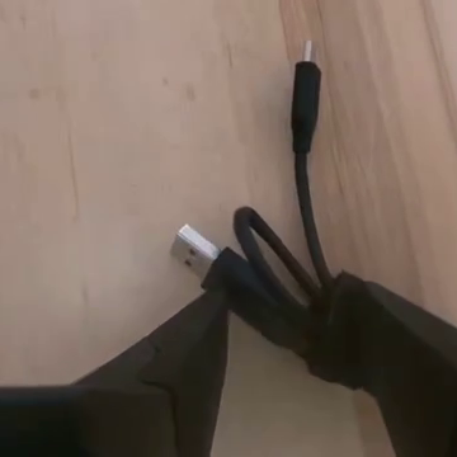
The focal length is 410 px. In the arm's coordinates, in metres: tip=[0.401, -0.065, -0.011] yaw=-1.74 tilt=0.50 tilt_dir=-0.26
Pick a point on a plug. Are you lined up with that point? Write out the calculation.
Plug: pixel (307, 71)
Spot straight below the gripper: (297, 301)
Error right in the picture ~ 0.002 m
Error up in the picture ~ 0.061 m
Picture right, in the arm's axes = (cos(yaw), sin(yaw)) = (cos(-1.74), sin(-1.74)) = (-0.168, -0.986)
Picture up, in the arm's axes = (-sin(yaw), cos(yaw)) = (0.986, -0.168)
Move = error right * picture right + error up * picture up = 0.002 * (-0.168, -0.986) + 0.061 * (0.986, -0.168) = (0.060, -0.012) m
Target = tip + move = (0.401, -0.065) + (0.060, -0.012) = (0.461, -0.077) m
Distance to move = sqrt(0.060**2 + (-0.012)**2) = 0.061 m
Lined up (within 0.02 m)? 0.061 >= 0.02, so no
